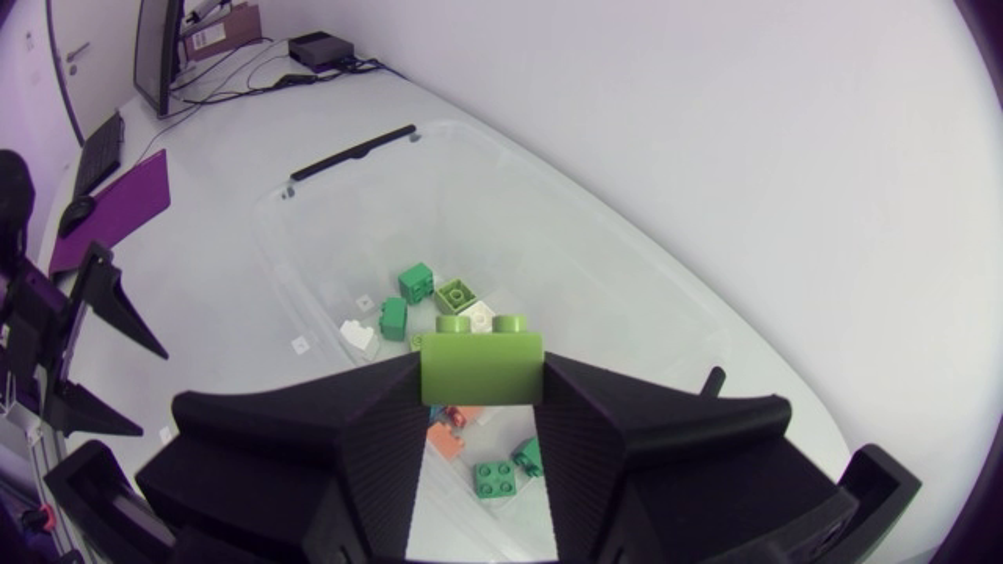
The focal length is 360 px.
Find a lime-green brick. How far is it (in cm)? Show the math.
Position in the image: (477, 368)
Edges: (420, 361), (543, 361)
Span in the image = 543 − 420 = 123 px
Actual span ≈ 3.2 cm
Distance from the camera = focal length × actual span / span in the image = 360 × 3.2 / 123 = 9.4 cm
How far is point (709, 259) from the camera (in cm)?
45.1
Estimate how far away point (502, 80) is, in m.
0.567
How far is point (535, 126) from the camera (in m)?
0.571
